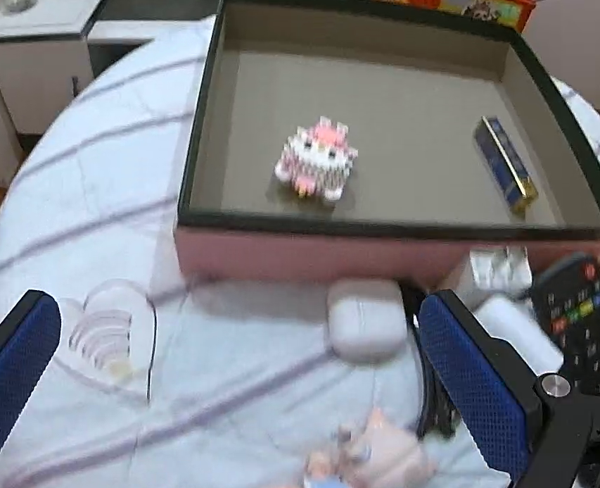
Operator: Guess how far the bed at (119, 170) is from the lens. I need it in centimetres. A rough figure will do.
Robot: About 26 centimetres
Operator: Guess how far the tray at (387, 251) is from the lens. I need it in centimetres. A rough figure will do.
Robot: About 22 centimetres
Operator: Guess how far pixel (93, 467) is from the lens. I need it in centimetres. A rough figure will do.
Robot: About 17 centimetres
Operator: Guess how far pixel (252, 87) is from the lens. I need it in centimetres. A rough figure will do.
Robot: About 32 centimetres
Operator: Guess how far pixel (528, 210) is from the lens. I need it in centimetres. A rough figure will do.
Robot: About 30 centimetres
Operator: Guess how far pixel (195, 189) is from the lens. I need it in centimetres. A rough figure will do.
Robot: About 23 centimetres
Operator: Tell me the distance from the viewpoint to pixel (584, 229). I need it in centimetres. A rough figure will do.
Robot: About 22 centimetres
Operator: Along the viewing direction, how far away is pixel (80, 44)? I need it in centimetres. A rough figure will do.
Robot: About 81 centimetres
